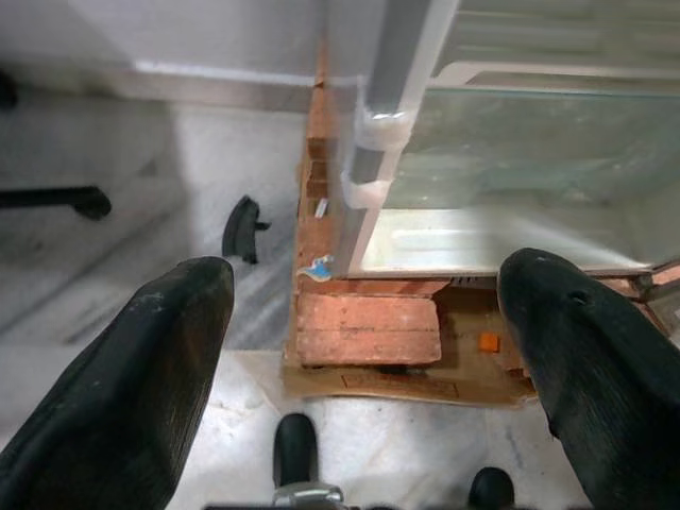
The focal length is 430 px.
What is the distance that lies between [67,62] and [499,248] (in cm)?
85.3

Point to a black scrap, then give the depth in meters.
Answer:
[244,226], 0.777 meters

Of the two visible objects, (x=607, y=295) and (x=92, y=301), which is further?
(x=92, y=301)

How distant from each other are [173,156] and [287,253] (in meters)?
0.30

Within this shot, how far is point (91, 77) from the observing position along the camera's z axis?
838 millimetres

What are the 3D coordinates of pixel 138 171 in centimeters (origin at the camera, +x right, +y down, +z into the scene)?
(-39.3, -15.9, 83.1)

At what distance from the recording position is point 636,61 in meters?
0.33

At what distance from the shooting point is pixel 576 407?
7.1cm

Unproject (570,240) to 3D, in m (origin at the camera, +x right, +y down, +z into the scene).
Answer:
(0.287, -0.017, 0.540)

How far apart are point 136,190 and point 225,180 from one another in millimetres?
172

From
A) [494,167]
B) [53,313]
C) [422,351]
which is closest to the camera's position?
[494,167]

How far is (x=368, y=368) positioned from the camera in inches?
27.43

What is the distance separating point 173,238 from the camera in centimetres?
78.1

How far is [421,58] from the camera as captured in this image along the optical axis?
20.9cm

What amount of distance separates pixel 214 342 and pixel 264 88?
81.1 centimetres

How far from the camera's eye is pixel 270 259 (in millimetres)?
761

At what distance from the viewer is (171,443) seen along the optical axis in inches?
2.71

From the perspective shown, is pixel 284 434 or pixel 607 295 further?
pixel 284 434
